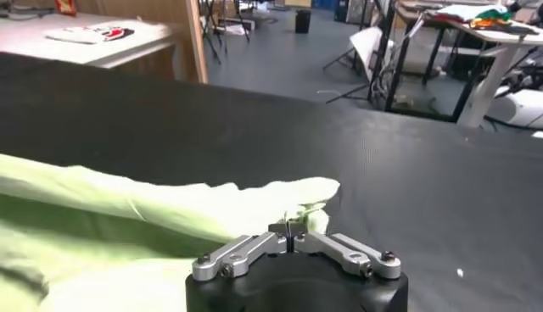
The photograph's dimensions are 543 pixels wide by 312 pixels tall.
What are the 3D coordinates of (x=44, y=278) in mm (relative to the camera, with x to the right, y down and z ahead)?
(-193, 99, 234)

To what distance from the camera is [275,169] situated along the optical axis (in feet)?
1.217

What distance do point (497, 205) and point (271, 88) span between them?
2.532 m

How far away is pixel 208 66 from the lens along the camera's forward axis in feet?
10.462

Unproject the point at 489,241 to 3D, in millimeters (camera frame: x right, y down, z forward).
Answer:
(224, 83, 285)

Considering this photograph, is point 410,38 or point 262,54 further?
point 262,54

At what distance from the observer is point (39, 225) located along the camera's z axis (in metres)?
0.260

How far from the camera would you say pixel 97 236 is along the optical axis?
263mm

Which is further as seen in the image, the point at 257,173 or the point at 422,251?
the point at 257,173

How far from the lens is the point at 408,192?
344 millimetres

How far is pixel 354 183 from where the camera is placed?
0.353 meters

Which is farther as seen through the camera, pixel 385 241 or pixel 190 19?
pixel 190 19

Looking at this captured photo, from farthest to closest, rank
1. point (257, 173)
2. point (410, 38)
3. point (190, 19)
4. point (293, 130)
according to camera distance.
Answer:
point (410, 38) > point (190, 19) > point (293, 130) > point (257, 173)

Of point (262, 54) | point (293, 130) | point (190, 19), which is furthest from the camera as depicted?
point (262, 54)

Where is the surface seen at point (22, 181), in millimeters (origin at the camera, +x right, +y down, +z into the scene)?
(-218, 18, 240)

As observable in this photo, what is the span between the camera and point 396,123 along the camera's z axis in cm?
48.5

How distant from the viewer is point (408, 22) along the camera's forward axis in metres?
1.818

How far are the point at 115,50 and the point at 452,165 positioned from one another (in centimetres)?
93.6

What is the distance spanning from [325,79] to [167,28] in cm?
215.0

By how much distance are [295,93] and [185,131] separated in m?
2.300

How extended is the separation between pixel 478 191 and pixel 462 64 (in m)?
3.668

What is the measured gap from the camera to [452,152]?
0.416m

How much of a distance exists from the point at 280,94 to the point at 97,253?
97.22 inches
